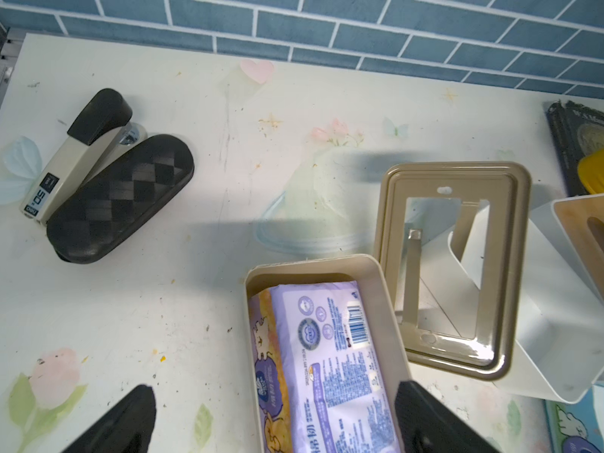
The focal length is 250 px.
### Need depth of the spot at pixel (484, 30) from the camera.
46.5 cm.

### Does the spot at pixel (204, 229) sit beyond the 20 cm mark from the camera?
Yes.

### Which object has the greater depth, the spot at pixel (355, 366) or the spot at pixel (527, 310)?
The spot at pixel (527, 310).

